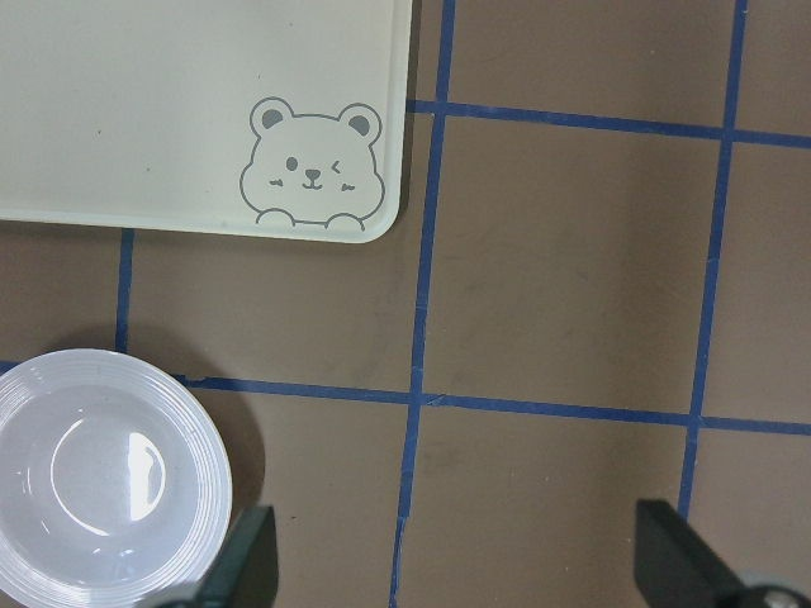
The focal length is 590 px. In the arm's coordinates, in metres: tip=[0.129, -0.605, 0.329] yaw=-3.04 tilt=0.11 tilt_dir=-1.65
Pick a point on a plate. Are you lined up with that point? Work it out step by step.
Plate: pixel (117, 474)
Spot straight below the gripper: (416, 371)
Offset right in the picture ~ -0.249 m
Offset up in the picture ~ -0.080 m
Picture right, in the arm's axes = (cos(yaw), sin(yaw)) = (cos(-3.04), sin(-3.04)) = (-0.995, -0.101)
Picture up, in the arm's axes = (-sin(yaw), cos(yaw)) = (0.101, -0.995)
Move = offset right * picture right + offset up * picture up = -0.249 * (-0.995, -0.101) + (-0.080) * (0.101, -0.995) = (0.240, 0.105) m
New position = tip + move = (0.129, -0.605) + (0.240, 0.105) = (0.369, -0.500) m
Length of the move = sqrt(0.240**2 + 0.105**2) = 0.262 m
Lined up (within 0.02 m)? 0.262 >= 0.02, so no
